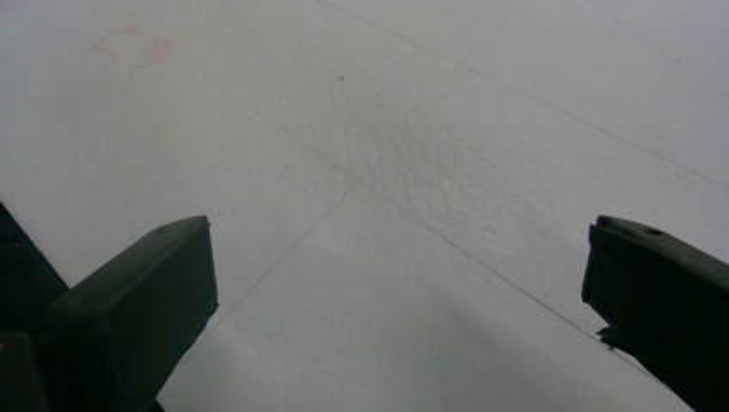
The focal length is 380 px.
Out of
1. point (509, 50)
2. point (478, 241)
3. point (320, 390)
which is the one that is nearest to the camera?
point (320, 390)

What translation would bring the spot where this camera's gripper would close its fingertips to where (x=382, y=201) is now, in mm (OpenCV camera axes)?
(-1, -8, 49)

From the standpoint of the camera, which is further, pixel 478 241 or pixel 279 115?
pixel 279 115

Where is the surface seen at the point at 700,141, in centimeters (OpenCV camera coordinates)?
(15.3, -2.9, 16.9)

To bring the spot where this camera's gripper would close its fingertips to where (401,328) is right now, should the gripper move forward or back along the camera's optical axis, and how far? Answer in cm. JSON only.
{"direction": "forward", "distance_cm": 2.3}

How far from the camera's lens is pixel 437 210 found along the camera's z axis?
158 millimetres

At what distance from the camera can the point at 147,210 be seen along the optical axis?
0.165 m

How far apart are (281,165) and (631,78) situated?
0.184 meters

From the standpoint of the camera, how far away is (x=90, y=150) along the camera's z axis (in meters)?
0.184

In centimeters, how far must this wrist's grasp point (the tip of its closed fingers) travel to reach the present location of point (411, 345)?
4.8

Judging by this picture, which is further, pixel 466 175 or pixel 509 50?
pixel 509 50

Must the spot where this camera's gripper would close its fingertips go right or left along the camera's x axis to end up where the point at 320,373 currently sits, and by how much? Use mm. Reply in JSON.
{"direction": "left", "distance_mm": 24}

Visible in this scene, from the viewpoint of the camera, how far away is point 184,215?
16.3cm

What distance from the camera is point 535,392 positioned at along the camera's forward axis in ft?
0.402

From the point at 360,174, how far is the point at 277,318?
71 millimetres

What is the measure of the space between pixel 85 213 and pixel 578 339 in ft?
0.680

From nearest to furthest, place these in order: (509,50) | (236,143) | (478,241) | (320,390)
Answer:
(320,390) → (478,241) → (236,143) → (509,50)

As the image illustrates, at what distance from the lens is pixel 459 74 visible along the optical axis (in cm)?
19.9

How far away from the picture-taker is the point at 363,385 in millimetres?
126

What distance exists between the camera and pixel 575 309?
0.135 metres

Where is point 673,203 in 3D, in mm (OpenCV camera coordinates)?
(128, -1, 154)

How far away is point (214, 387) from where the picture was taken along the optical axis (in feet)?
0.422

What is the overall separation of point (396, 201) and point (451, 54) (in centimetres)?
10.1

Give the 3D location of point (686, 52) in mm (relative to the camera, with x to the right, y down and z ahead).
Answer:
(173, -82, 198)

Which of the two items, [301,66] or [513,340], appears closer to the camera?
[513,340]

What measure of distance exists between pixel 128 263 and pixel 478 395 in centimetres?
11.1

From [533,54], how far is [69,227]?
24.5cm
